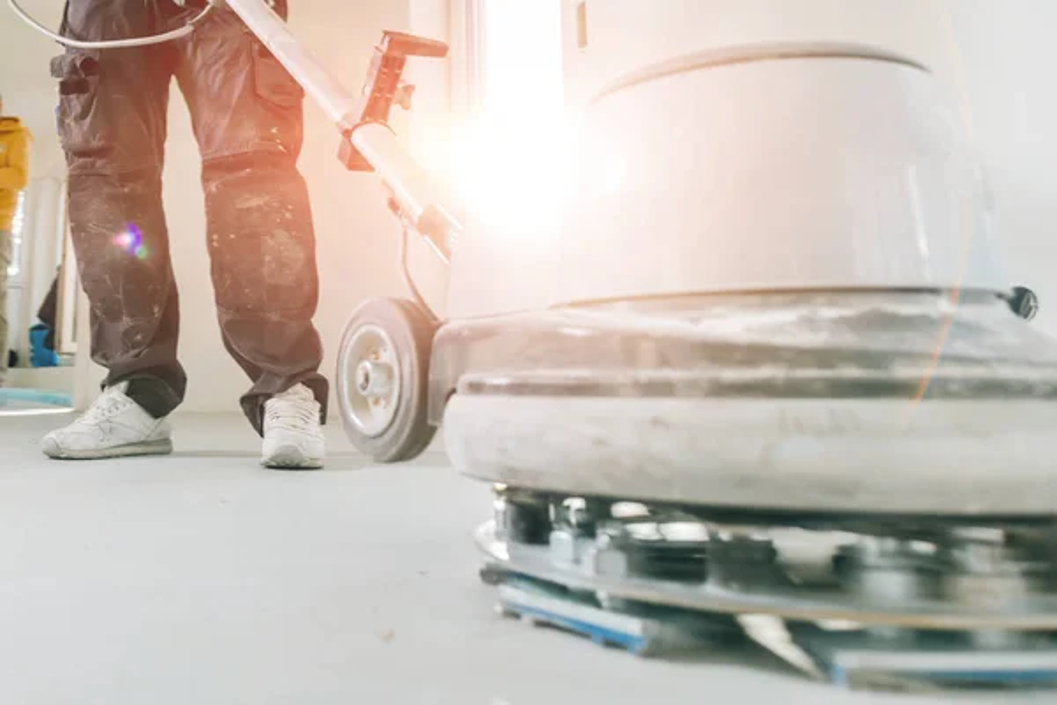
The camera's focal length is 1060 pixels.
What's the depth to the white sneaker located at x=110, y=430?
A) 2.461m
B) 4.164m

A)

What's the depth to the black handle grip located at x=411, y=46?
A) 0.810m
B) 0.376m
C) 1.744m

C)

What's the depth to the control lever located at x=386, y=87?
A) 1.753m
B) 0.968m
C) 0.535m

A)

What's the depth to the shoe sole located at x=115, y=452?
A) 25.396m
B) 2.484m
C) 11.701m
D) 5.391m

B)

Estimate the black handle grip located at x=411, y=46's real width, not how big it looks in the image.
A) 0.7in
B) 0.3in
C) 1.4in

C)

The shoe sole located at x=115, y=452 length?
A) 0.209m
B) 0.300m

B)

